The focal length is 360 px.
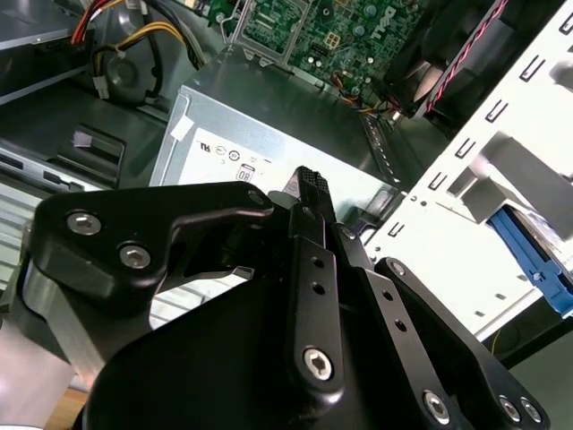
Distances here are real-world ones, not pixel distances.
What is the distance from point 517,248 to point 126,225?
344 millimetres

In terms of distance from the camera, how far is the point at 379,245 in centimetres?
22.1

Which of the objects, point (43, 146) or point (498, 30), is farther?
point (43, 146)

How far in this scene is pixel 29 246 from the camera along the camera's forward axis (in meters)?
0.069

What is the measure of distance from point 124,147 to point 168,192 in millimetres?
137

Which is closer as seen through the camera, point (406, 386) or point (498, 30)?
point (406, 386)

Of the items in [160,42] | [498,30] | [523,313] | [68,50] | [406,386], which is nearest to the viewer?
[406,386]

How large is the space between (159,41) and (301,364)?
33.0cm

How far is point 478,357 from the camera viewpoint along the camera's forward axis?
8.7 centimetres

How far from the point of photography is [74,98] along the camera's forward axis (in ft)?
1.022

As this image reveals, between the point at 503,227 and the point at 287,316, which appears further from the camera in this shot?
the point at 503,227

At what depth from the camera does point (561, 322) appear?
166.2 centimetres

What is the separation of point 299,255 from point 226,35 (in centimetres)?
27.5

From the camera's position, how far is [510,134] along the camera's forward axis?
0.349 meters

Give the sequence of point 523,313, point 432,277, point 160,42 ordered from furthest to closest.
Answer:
point 523,313
point 432,277
point 160,42

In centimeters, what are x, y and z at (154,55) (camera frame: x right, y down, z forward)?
(-11.8, -14.3, 31.8)

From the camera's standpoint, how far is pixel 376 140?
0.275m

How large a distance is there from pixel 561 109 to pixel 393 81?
8.04 inches

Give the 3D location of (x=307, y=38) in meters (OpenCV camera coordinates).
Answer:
(0.019, -0.147, 0.295)

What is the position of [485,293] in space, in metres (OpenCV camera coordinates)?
(0.272, 0.109, 0.477)

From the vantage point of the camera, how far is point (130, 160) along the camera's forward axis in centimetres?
27.5

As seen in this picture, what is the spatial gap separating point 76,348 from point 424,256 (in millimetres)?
439

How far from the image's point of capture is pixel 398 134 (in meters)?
0.286
